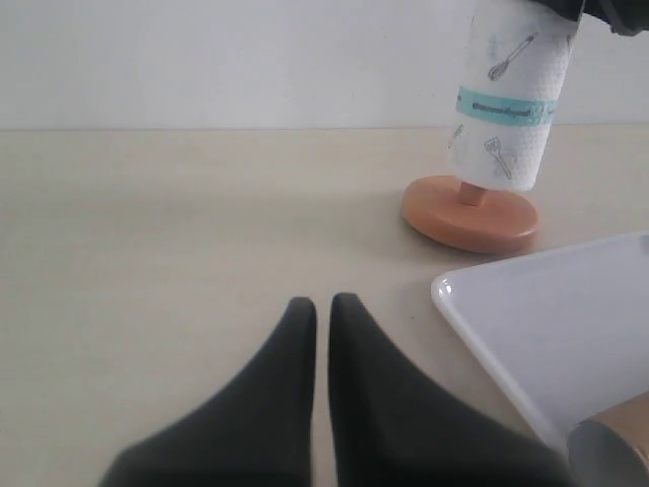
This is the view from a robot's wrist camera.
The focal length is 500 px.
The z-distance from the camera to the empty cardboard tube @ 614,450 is 0.239m.
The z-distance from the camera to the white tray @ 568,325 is 0.375m.
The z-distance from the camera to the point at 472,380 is 0.330m.
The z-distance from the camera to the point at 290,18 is 0.598m.
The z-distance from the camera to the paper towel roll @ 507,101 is 0.376m.
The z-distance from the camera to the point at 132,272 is 0.411m.
